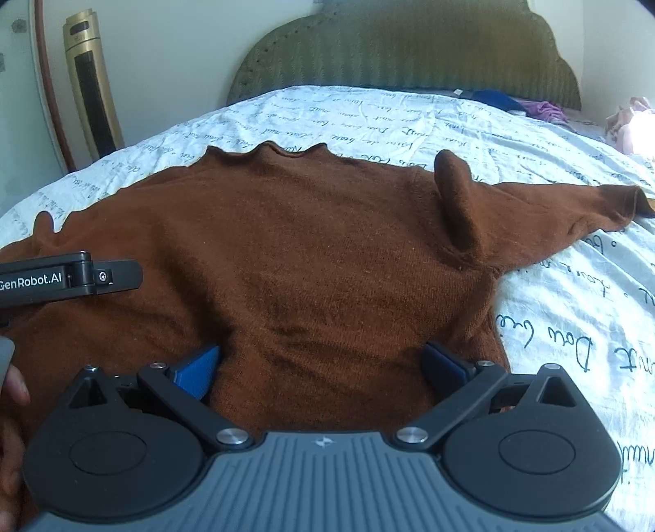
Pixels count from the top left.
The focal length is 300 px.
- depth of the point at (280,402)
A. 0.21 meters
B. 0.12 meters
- B
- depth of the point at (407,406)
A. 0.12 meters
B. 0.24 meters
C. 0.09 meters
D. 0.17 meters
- A
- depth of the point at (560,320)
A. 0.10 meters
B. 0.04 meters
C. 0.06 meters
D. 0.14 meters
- D
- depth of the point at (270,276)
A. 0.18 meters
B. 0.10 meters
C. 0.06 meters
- A
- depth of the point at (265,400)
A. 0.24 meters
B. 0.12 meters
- B
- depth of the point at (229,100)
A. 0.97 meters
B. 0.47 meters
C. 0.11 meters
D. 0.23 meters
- A
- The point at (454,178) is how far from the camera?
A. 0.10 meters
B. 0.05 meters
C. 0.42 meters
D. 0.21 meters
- D
